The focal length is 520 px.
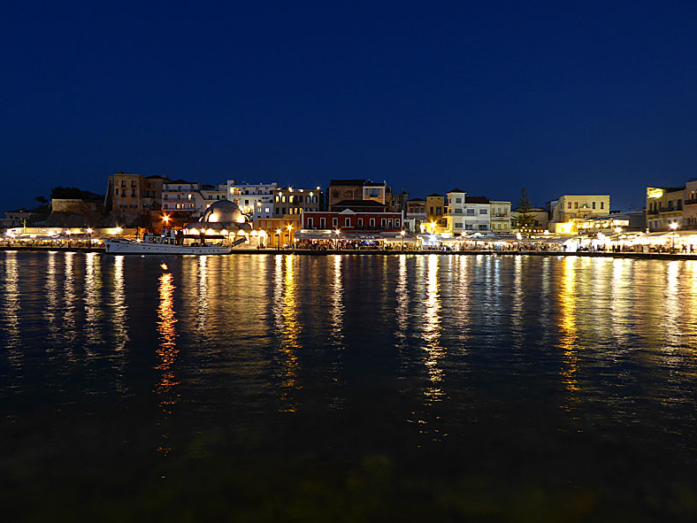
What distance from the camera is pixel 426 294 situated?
23303 millimetres

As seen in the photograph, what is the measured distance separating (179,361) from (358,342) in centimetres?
421

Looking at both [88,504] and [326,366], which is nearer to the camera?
[88,504]

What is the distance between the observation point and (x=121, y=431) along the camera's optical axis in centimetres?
677

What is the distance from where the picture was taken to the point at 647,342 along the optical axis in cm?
1265

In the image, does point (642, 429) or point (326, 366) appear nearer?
point (642, 429)

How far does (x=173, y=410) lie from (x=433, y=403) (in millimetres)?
3895

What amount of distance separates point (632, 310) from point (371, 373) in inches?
508

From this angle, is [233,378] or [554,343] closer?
[233,378]

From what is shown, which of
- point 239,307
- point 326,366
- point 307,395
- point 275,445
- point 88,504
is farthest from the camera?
point 239,307

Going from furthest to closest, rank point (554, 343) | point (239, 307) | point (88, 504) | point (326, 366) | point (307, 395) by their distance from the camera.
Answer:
point (239, 307) → point (554, 343) → point (326, 366) → point (307, 395) → point (88, 504)

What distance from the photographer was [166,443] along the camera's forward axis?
638cm

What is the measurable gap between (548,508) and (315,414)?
345 cm

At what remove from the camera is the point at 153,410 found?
7.58 metres

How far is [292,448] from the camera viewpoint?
6286 millimetres

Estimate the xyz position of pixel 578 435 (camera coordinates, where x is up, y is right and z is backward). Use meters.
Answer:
(-2.26, 2.98, -6.73)

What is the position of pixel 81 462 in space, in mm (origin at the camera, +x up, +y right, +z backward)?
(-2296, -3049, -5882)

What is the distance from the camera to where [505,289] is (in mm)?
25582

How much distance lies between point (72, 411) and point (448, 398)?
5.67 meters

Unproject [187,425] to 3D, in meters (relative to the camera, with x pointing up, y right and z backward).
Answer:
(-2.23, -2.19, -7.02)

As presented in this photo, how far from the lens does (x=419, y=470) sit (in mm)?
5762

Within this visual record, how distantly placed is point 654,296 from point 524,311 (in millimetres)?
8804

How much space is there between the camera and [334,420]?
7221 mm
